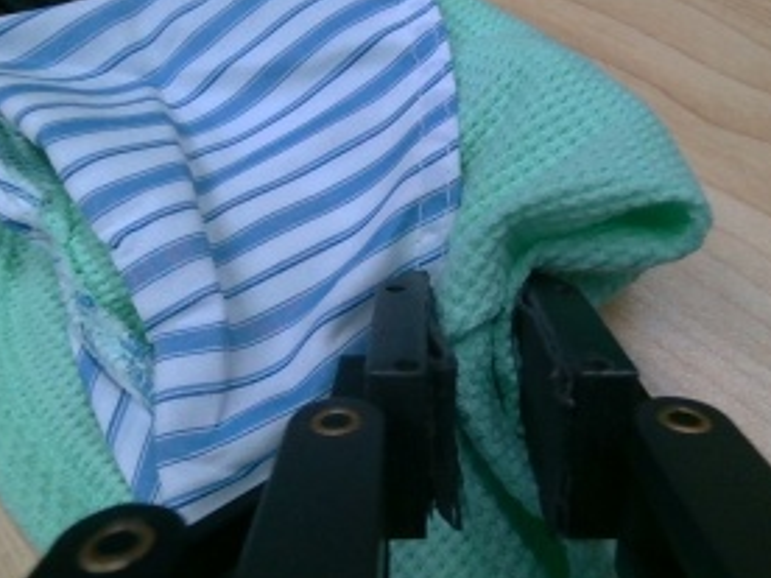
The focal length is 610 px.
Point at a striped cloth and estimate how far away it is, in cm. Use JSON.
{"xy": [222, 99], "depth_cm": 10.9}
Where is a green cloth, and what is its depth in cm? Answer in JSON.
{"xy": [585, 208], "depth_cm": 8.3}
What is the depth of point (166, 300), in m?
0.087
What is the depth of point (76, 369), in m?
0.097
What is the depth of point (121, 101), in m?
0.102
